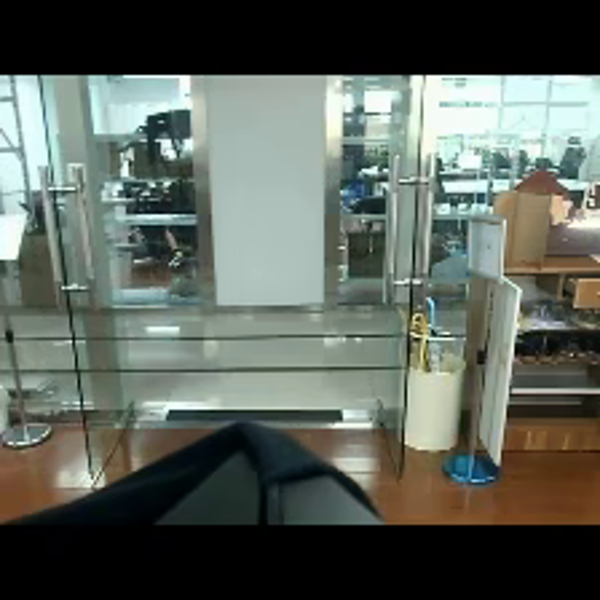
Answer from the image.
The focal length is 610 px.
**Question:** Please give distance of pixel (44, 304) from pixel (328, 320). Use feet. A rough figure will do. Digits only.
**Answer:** 3

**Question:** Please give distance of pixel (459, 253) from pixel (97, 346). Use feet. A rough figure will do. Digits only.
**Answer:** 4

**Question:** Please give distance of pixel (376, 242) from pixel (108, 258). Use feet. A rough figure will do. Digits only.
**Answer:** 3

